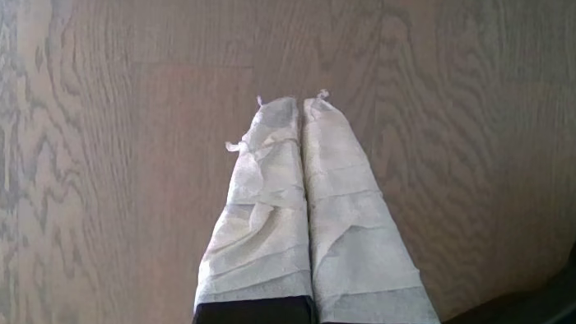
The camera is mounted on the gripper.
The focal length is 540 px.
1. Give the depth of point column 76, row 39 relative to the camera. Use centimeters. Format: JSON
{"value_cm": 55.5}
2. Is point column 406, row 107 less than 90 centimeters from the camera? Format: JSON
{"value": true}
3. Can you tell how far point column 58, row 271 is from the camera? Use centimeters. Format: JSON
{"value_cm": 59.6}
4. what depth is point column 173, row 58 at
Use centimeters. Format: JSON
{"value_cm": 56.1}
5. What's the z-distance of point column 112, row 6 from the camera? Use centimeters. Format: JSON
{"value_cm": 55.0}
